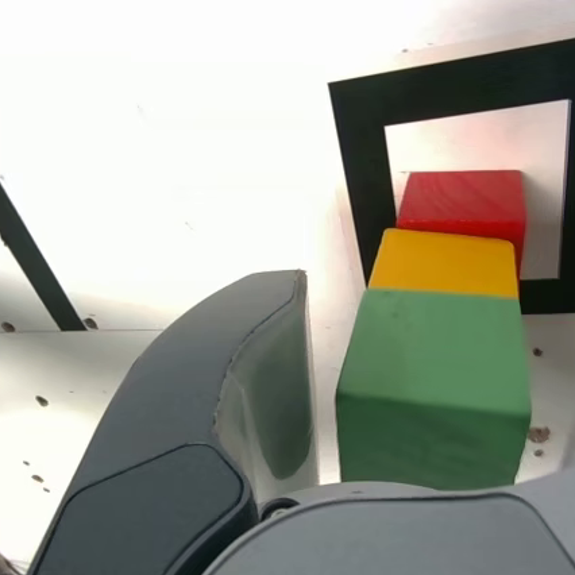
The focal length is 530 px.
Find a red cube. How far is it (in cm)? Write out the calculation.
Location: (473, 203)
Endpoints: (405, 194), (525, 224)
Apparent size = sqrt((525 - 405)**2 + (224 - 194)**2) = 124 px
Real size ~ 4.3 cm
Depth = focal length * real size / apparent size = 530 * 4.3 / 124 = 18.4 cm
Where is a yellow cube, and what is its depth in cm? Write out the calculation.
Location: (416, 259)
Endpoints: (377, 258), (515, 267)
Apparent size = sqrt((515 - 377)**2 + (267 - 258)**2) = 138 px
Real size ~ 3.9 cm
Depth = focal length * real size / apparent size = 530 * 3.9 / 138 = 15.0 cm
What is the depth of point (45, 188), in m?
0.251
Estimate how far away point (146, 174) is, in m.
0.232
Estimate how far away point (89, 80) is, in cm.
21.1
